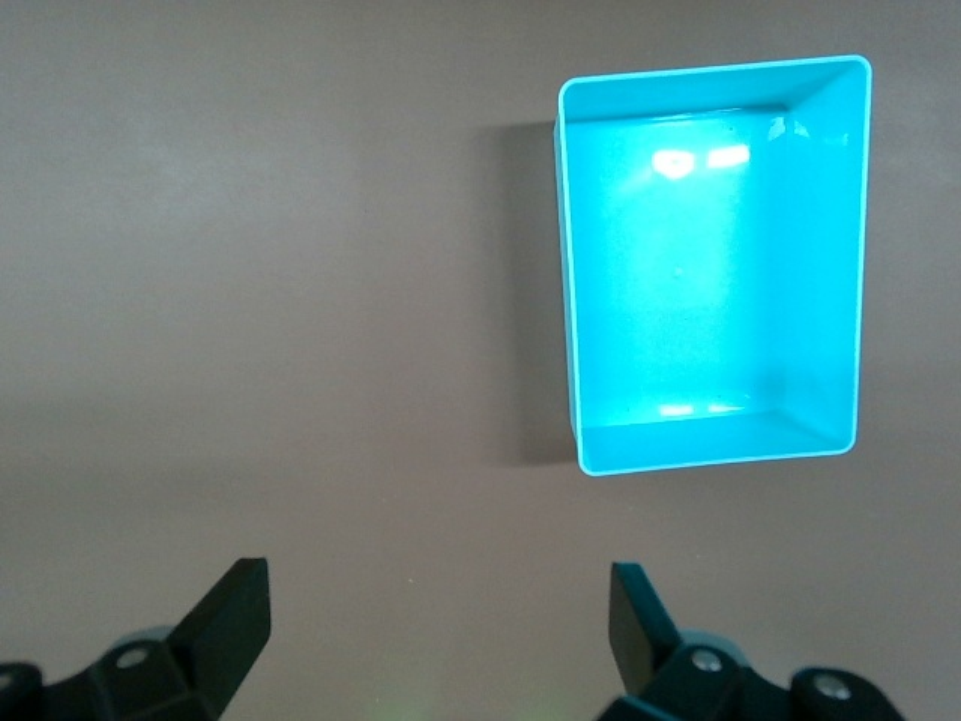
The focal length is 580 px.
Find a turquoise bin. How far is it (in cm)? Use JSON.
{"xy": [712, 184], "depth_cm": 55.0}
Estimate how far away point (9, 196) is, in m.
0.542
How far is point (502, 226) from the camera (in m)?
0.555
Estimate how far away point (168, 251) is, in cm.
55.5
